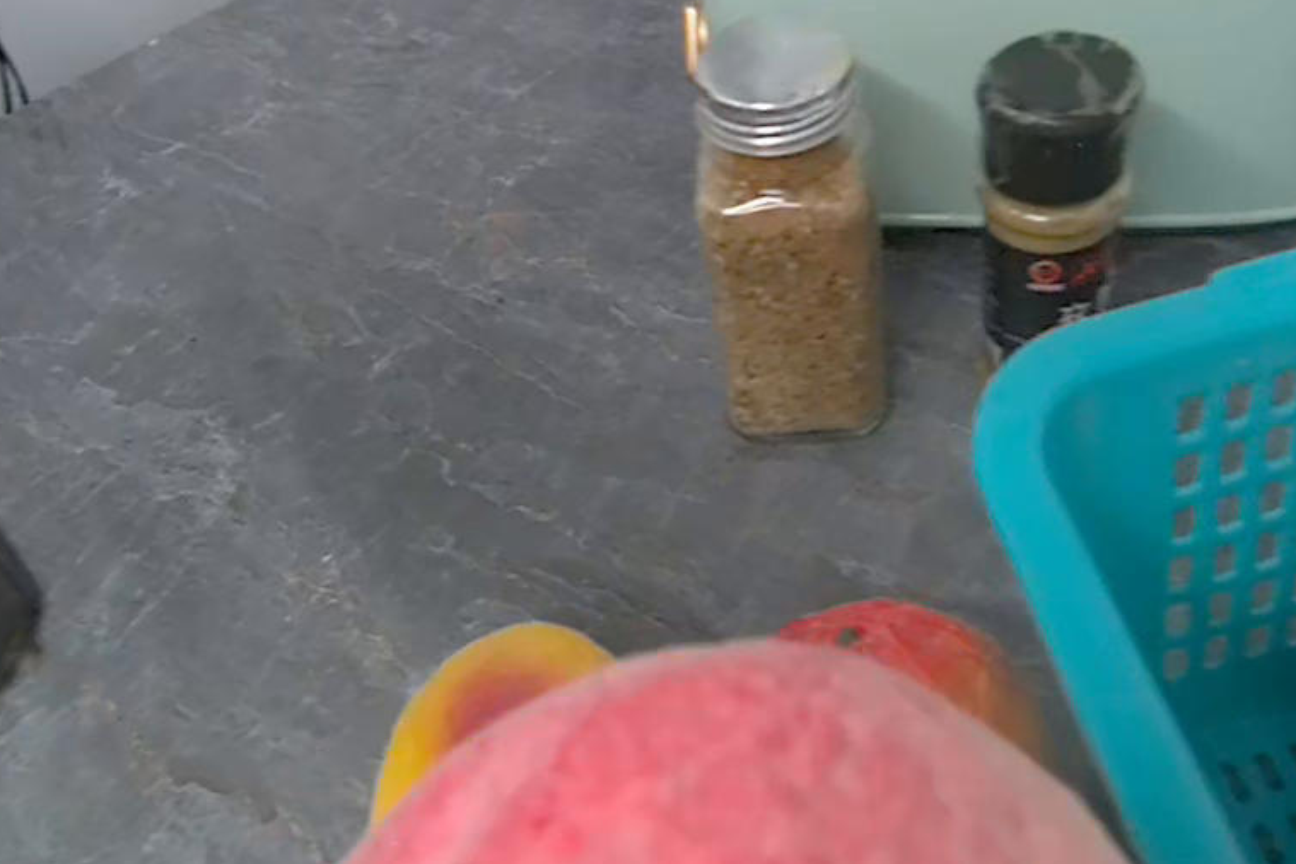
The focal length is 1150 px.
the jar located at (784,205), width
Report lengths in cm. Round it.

5 cm.

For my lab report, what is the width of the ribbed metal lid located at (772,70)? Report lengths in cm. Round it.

4 cm.

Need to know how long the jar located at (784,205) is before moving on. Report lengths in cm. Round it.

12 cm.

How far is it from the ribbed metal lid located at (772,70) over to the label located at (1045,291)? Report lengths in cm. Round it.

9 cm.

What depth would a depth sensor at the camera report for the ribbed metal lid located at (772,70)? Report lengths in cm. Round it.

29 cm.

